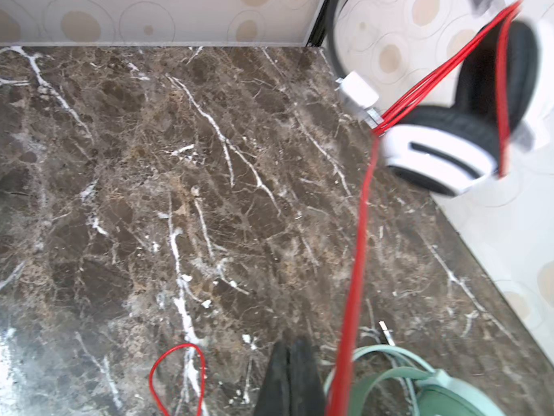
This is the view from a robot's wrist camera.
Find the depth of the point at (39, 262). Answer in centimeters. 30.8 centimeters
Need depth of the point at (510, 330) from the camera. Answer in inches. 19.2 inches
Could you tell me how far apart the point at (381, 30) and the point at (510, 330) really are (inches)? 25.3 inches
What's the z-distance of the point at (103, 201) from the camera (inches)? 14.0 inches
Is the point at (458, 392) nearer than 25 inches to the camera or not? yep
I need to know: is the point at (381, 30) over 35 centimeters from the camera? yep
